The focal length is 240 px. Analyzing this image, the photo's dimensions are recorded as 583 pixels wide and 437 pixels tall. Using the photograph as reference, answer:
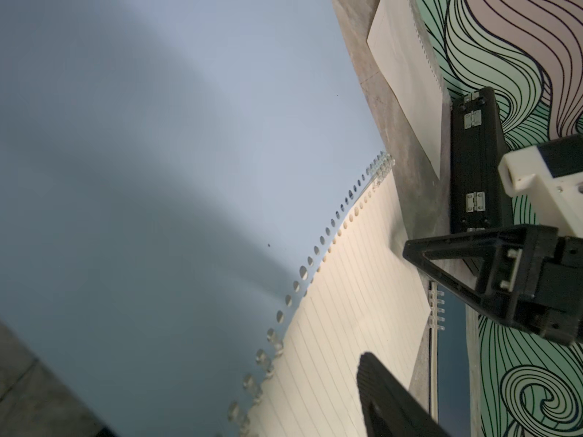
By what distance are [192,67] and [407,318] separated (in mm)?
271

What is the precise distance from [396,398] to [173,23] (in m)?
0.15

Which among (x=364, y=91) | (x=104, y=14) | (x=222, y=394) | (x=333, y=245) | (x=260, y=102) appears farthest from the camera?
(x=364, y=91)

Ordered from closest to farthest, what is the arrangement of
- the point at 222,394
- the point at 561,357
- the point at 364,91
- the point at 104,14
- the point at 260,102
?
1. the point at 104,14
2. the point at 222,394
3. the point at 260,102
4. the point at 364,91
5. the point at 561,357

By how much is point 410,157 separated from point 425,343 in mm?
206

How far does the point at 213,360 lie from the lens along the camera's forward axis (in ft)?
0.33

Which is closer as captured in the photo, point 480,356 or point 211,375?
point 211,375

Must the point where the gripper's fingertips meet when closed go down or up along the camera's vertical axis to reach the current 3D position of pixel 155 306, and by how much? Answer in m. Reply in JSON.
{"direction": "up", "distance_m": 0.021}

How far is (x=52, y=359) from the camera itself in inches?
2.56

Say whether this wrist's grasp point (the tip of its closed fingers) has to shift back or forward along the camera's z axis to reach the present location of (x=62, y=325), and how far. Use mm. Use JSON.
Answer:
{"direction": "back", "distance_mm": 27}

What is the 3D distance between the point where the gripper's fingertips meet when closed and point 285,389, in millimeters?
50

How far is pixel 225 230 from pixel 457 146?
515mm

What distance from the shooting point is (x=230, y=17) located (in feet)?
0.39

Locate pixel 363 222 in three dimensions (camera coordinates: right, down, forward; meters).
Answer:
(0.057, 0.003, 0.204)

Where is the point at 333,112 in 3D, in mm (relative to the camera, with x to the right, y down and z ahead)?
(30, -73, 185)

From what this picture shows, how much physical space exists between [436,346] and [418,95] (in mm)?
316

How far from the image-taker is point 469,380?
1.409ft

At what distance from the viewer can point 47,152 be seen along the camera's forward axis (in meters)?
0.07

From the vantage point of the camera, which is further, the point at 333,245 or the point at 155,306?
the point at 333,245

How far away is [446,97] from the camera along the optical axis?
19.91 inches

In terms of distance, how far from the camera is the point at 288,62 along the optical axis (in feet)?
0.49

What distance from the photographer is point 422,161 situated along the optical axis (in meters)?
0.35

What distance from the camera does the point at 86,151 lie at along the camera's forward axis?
74mm

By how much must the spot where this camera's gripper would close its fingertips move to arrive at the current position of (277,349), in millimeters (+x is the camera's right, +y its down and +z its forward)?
(0, 13, 34)

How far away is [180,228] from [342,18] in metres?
0.23

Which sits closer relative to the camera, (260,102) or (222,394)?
(222,394)

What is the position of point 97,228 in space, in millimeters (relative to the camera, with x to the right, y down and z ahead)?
(-64, 3, 75)
